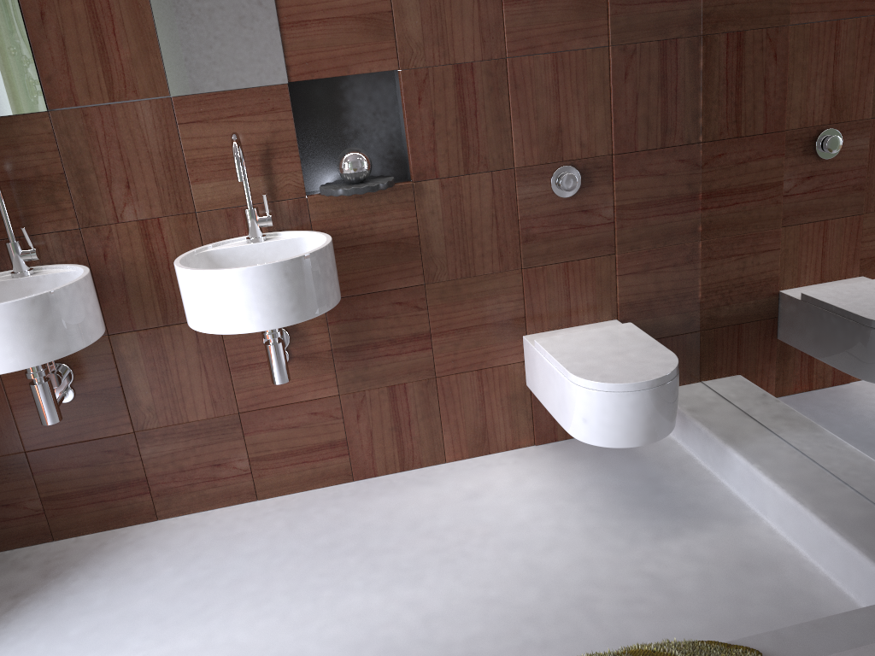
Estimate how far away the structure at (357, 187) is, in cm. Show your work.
Opposite edges: (319, 189), (393, 184)
True size ~ 21.8 cm
Size in the image = sqrt((393 - 319)**2 + (189 - 184)**2) = 74 px
Focal length ~ 760 px
Depth = focal length * true size / size in the image = 760 * 21.8 / 74 = 223.9 cm
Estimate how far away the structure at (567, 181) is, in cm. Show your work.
Opposite edges: (565, 165), (565, 198)
True size ~ 10.0 cm
Size in the image = 198 - 165 = 33 px
Depth = focal length * true size / size in the image = 760 * 10.0 / 33 = 230.3 cm
